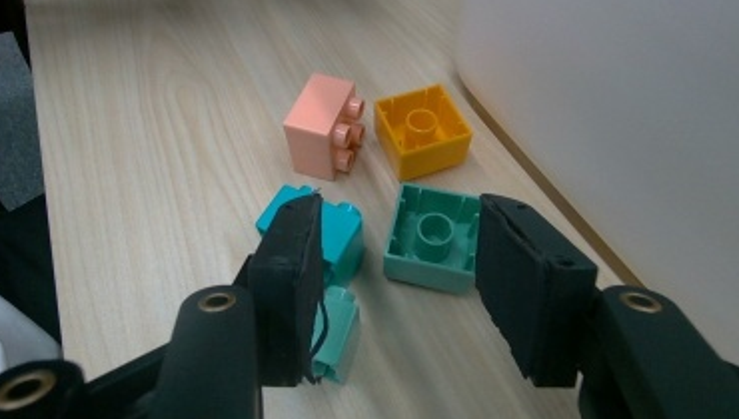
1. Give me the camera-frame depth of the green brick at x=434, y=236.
0.16 m
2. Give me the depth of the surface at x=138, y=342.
0.16 m
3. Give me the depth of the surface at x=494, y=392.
0.15 m
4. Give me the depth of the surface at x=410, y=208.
0.17 m
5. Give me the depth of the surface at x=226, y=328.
0.06 m
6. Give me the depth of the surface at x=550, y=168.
0.17 m
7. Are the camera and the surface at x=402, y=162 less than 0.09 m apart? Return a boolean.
False
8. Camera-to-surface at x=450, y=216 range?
0.17 m
